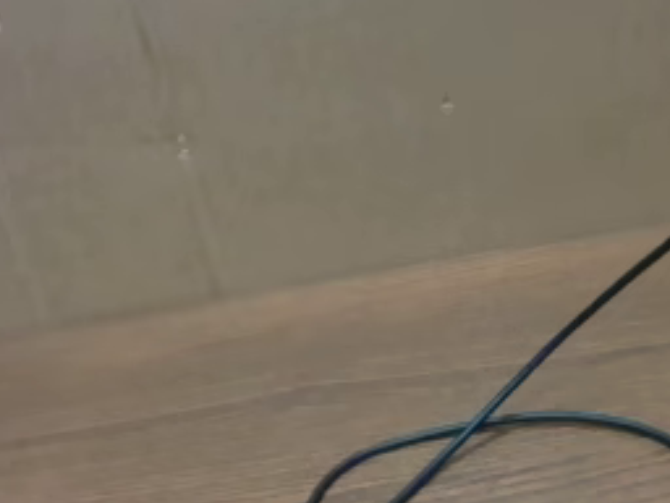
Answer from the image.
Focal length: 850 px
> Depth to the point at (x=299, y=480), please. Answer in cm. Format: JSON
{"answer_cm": 42.8}
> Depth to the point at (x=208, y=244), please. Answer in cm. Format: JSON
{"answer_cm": 65.3}
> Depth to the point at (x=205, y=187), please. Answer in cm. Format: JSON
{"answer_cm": 63.7}
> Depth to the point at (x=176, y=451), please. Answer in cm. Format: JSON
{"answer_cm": 47.8}
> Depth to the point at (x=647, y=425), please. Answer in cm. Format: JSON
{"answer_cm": 40.0}
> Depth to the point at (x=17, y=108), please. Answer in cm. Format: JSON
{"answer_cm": 62.9}
